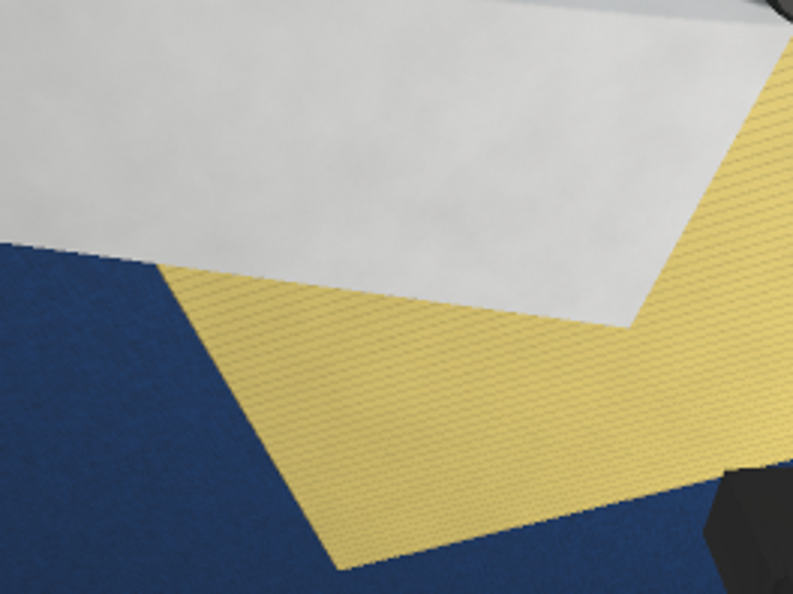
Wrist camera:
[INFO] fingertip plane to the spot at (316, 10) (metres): 0.327
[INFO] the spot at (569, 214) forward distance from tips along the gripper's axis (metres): 0.335
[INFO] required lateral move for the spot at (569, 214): right
